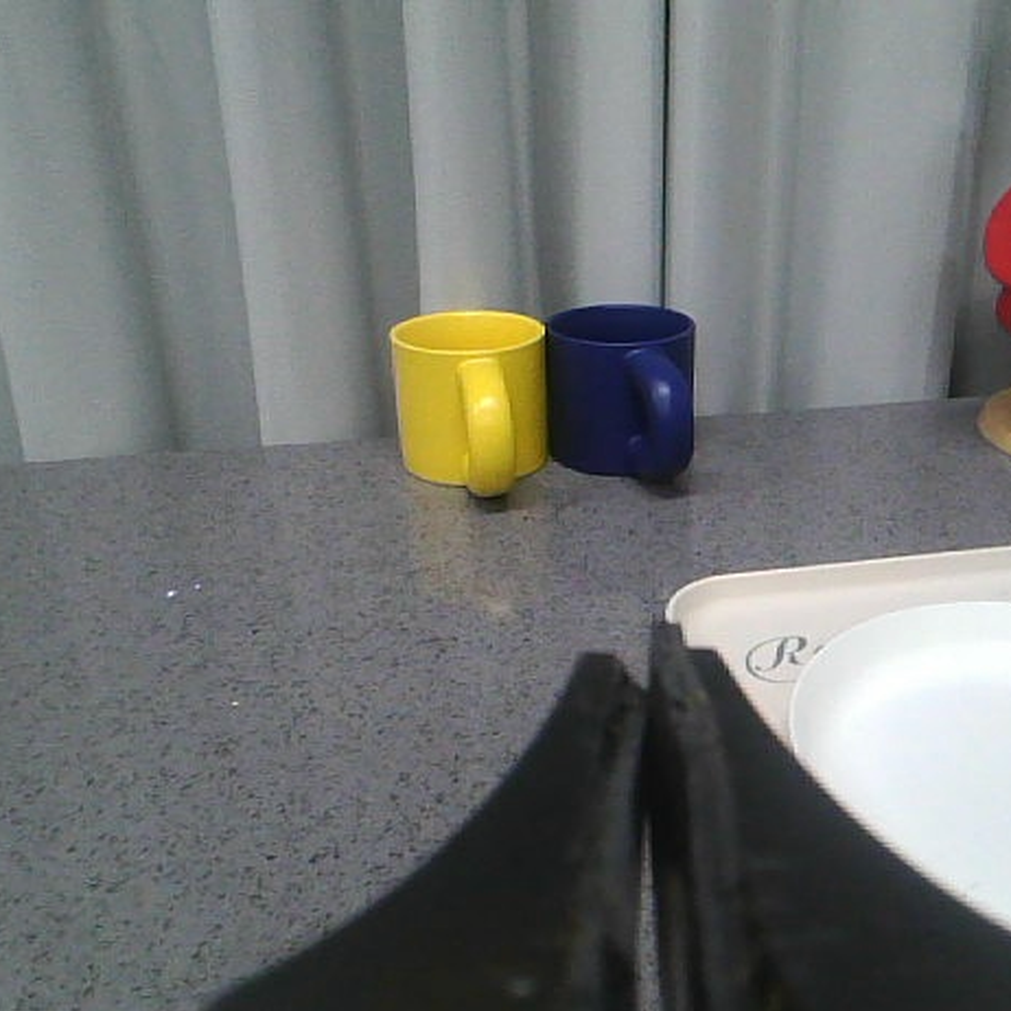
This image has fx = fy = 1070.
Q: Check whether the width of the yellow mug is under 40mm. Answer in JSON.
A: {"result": false}
